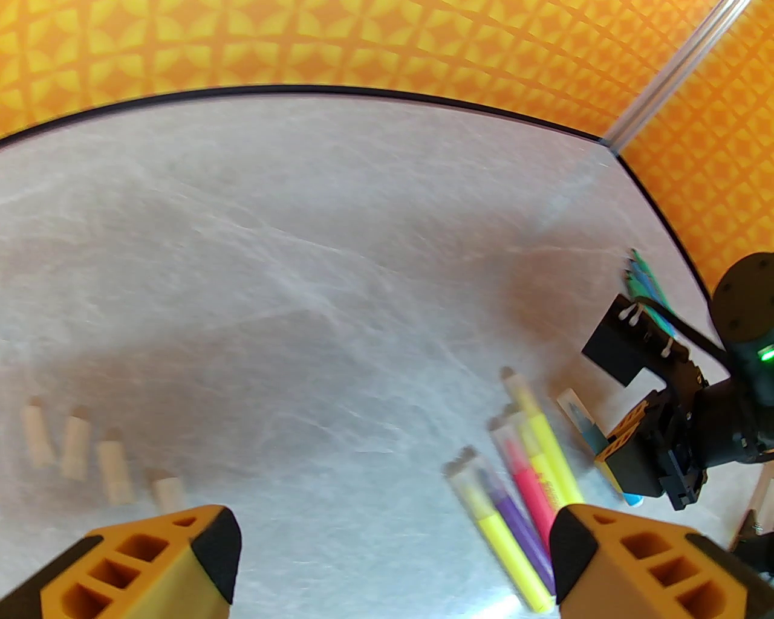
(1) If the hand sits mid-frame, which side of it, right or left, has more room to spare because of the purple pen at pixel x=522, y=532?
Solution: left
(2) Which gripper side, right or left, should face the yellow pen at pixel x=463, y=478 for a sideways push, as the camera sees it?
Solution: right
